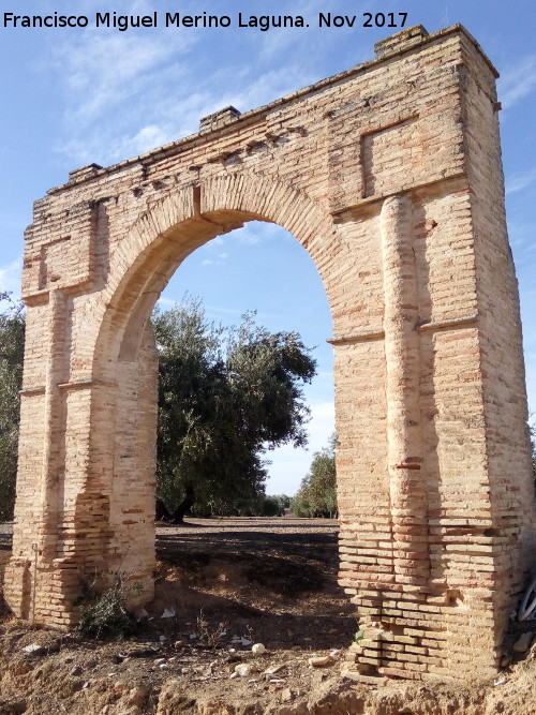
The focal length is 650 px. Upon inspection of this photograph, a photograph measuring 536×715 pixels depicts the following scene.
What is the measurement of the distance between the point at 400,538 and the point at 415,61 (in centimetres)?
468

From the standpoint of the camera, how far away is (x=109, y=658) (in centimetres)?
695

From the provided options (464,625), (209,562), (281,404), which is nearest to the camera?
(464,625)

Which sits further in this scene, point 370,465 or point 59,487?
point 59,487

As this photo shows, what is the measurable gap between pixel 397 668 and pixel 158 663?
8.58ft

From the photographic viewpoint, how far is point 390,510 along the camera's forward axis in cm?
588

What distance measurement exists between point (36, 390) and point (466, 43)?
22.3 feet

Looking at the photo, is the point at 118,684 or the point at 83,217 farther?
the point at 83,217

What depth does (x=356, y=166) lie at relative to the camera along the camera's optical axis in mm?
6695

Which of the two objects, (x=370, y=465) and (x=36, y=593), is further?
(x=36, y=593)

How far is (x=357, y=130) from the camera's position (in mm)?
6785

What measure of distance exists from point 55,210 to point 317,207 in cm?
459

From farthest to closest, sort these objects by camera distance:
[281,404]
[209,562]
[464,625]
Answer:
[281,404], [209,562], [464,625]

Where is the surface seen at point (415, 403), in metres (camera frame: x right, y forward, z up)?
(1.33, 5.88, -0.42)

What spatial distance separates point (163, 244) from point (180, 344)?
6.29 meters

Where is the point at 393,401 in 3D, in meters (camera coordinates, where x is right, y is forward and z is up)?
(1.15, 5.94, -0.40)

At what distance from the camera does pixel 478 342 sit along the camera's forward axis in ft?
18.6

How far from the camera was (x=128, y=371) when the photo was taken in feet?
29.7

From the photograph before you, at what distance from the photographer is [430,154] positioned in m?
6.20

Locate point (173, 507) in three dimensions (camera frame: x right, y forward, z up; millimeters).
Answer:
(-2529, 17297, -4000)

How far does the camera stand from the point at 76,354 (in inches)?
346

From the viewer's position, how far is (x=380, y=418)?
241 inches

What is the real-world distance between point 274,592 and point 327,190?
618 centimetres
